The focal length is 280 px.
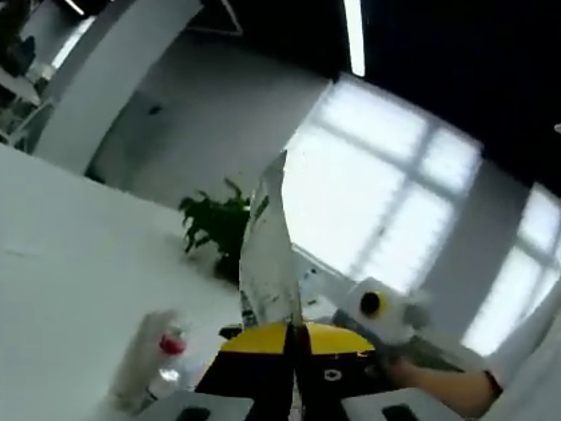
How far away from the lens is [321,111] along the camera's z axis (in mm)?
2800

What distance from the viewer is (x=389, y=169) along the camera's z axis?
254.0 cm

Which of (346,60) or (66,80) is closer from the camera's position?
(66,80)

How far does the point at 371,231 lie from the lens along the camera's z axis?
2488 millimetres

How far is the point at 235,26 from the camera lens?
9.979ft

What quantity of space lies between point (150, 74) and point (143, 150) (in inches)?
48.57

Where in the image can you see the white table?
(15, 277)

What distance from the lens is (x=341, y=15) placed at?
2.20 meters

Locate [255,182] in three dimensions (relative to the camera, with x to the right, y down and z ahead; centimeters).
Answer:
(-24.7, -27.9, 281.1)

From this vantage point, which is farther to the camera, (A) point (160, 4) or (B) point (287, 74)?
(B) point (287, 74)

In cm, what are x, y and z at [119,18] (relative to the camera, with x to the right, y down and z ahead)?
(-158.5, -182.4, 193.6)

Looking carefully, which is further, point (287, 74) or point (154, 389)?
point (287, 74)

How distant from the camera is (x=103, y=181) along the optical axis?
128.21 inches

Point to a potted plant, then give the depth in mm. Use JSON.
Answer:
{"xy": [215, 225], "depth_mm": 1041}

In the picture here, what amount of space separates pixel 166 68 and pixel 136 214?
315.5cm

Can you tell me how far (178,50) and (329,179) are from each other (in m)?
2.92

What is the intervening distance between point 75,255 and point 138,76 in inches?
109.15

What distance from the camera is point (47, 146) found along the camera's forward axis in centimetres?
205.9

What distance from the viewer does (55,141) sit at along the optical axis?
2117mm
